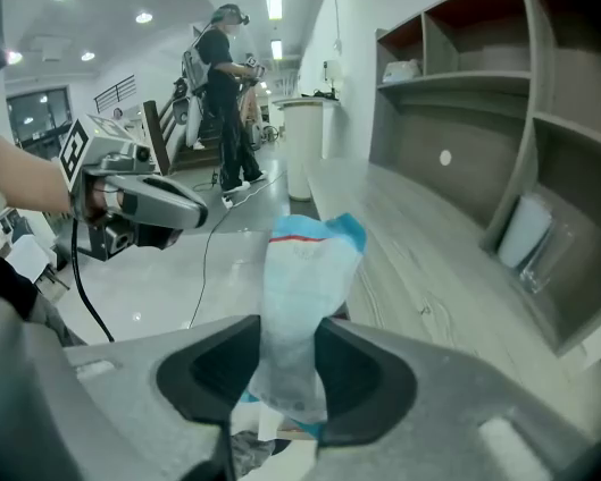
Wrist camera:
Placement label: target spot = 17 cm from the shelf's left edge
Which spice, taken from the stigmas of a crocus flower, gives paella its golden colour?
Saffron
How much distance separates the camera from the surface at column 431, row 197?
The camera is 46.1 centimeters from the surface at column 431, row 197.
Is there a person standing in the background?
Yes, a person in dark clothes is standing in the background.
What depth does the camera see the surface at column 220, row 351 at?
The depth is 6.3 centimeters.
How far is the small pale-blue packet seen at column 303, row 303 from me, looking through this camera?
Depth: 9.9 centimeters.
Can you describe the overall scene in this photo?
A gripper with dark fingertips is in the foreground of a bright indoor room, around a pale packet with blue ends. A shelving unit stands to the right, and a person in dark clothes stands further back near some stairs. Another hand-held device with a black-and-white marker is on the left.
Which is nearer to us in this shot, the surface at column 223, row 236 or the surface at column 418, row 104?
It looks like the surface at column 418, row 104 is nearer.
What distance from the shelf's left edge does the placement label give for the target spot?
The label gives 17 cm.
